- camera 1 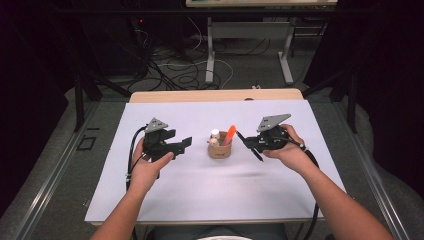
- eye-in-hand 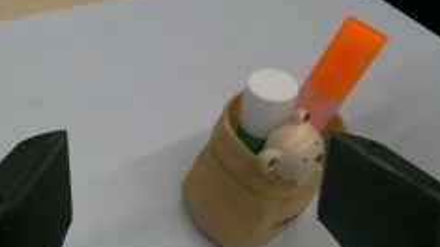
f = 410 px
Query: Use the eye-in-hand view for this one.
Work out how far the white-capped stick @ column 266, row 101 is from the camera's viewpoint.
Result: 19.3 cm.
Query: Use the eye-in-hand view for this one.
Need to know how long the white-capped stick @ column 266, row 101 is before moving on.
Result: 4.1 cm.
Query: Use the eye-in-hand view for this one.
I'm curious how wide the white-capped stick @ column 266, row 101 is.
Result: 2.4 cm.
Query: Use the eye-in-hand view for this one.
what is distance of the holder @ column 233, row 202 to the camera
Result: 22.8 cm.
